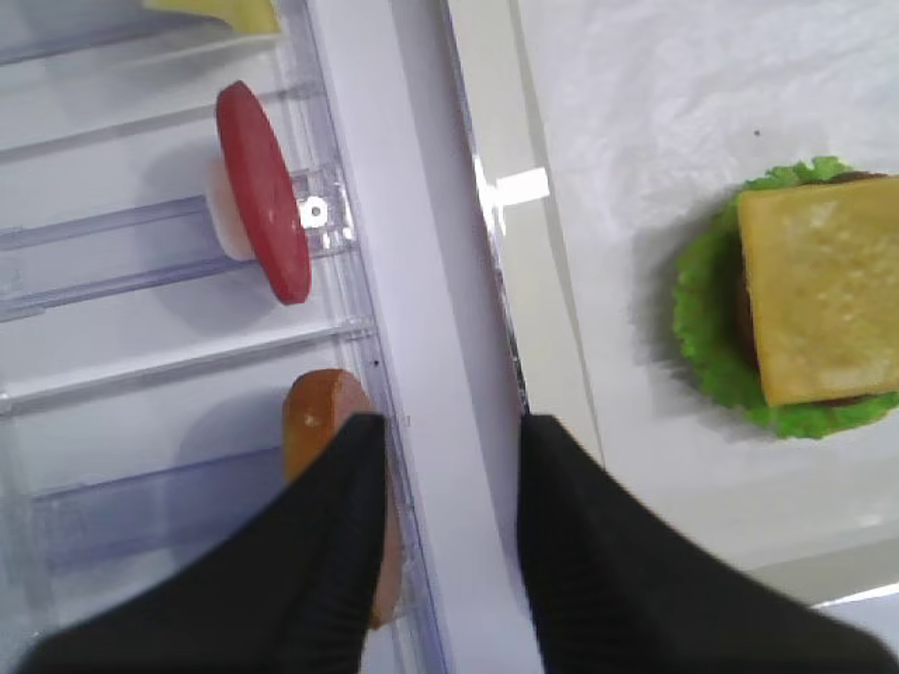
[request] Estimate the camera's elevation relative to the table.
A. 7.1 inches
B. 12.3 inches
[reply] B.
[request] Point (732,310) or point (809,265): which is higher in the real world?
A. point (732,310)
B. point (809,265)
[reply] B.
